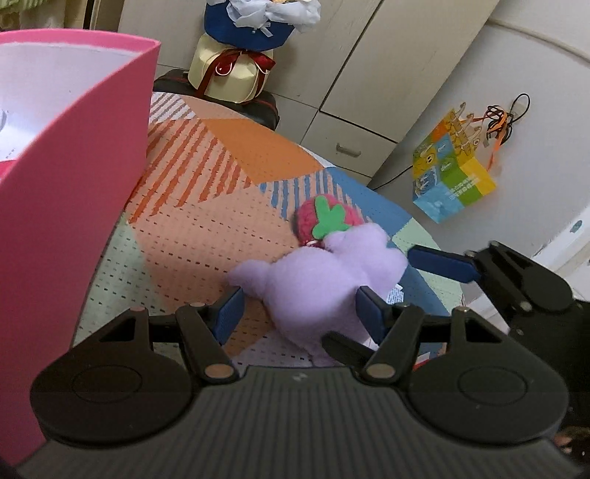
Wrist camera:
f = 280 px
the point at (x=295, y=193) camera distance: 28 centimetres.
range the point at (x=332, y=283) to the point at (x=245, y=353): 7 centimetres.
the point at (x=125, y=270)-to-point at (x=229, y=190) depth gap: 9 centimetres.
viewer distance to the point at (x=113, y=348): 6 centimetres.
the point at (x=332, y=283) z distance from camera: 16 centimetres.
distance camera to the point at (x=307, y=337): 15 centimetres.
